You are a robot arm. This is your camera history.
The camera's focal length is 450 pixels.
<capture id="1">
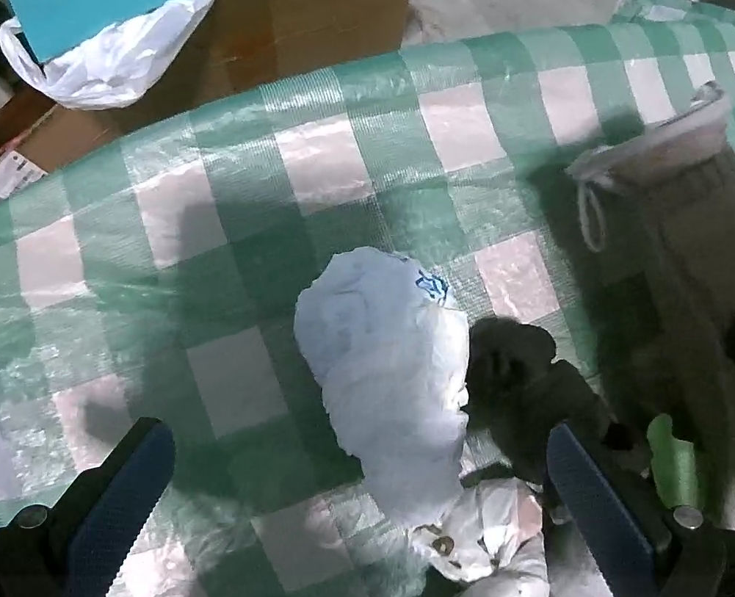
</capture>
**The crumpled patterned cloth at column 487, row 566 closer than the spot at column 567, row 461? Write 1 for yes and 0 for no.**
0

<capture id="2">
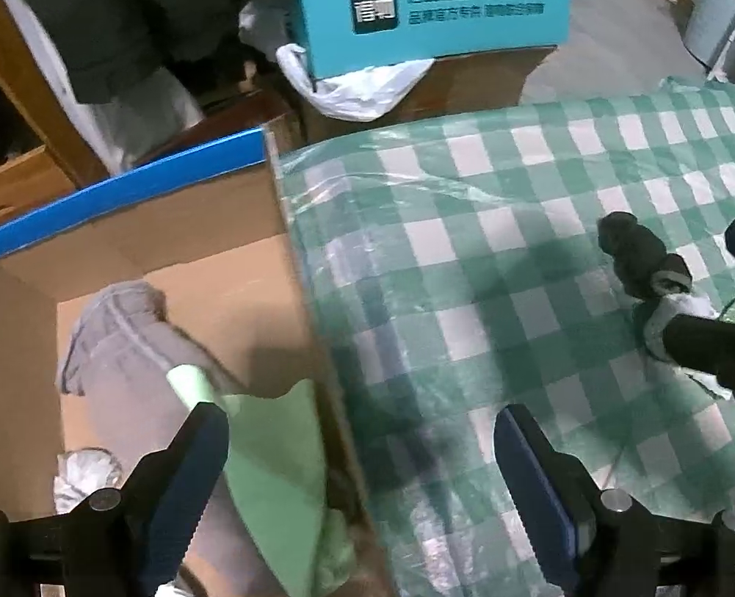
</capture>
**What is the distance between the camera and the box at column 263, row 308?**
Around 12.1 inches.

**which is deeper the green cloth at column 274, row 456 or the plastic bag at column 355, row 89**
The plastic bag.

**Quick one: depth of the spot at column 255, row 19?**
Around 19.4 inches.

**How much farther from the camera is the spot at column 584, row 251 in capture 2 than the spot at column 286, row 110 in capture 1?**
6.5 inches.

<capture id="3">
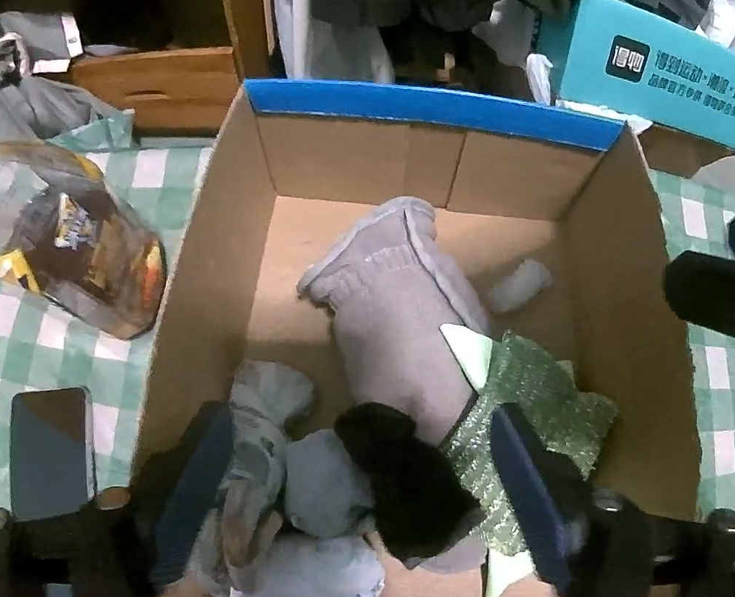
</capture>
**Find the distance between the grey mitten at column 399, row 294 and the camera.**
Around 9.3 inches.

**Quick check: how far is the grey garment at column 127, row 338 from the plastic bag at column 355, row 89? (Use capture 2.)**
Around 14.2 inches.

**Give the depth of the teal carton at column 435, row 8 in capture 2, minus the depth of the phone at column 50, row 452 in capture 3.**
7.0 inches.

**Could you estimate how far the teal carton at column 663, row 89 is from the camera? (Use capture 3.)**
Around 16.4 inches.

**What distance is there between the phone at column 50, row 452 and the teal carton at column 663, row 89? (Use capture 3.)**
Around 27.8 inches.

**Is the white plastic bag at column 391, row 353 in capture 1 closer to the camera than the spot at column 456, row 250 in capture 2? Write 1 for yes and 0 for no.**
1

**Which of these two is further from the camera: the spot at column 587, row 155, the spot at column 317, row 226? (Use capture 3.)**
The spot at column 317, row 226.

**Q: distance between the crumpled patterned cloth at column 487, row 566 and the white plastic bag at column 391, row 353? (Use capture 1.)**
Around 3.4 inches.

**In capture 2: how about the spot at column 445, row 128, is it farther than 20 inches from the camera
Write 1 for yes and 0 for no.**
0

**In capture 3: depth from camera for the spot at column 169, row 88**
Around 26.8 inches.

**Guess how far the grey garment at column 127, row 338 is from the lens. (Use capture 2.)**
Around 9.7 inches.

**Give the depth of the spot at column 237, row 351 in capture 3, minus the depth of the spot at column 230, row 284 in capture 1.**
3.9 inches.

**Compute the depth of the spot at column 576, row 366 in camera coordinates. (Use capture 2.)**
Around 11.6 inches.

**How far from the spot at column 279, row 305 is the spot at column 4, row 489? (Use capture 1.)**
Around 5.8 inches.

